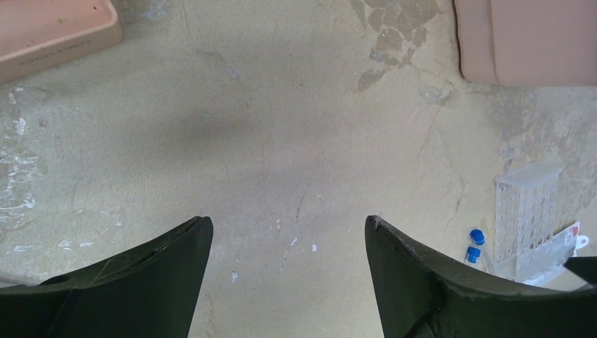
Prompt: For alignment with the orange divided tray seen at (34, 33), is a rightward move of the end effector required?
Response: No.

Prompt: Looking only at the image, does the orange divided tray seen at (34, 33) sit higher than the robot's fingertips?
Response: Yes.

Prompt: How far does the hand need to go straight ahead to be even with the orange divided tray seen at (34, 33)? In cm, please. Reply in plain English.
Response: Counting only the direction the gripper points, the orange divided tray seen at (34, 33) is ahead of the jaw tips by 8 cm.

